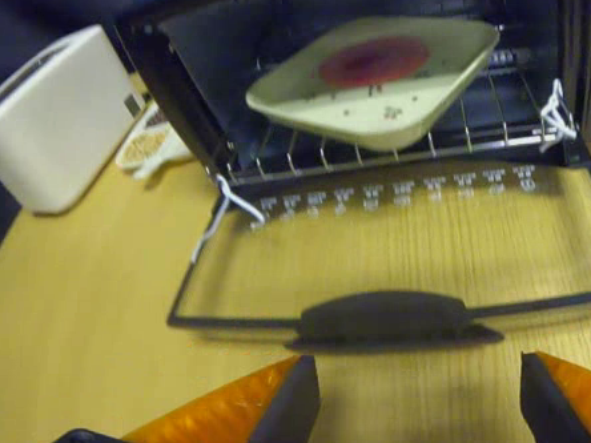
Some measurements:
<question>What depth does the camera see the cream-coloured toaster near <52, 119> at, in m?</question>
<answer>Approximately 0.430 meters.</answer>
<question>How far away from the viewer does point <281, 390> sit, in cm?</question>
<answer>Approximately 13.2 centimeters.</answer>
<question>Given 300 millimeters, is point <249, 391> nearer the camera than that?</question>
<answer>Yep.</answer>
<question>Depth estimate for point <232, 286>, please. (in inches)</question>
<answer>Approximately 12.3 inches.</answer>
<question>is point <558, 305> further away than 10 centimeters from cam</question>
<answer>Yep.</answer>
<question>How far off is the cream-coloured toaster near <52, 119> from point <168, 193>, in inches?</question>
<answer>Approximately 7.2 inches.</answer>
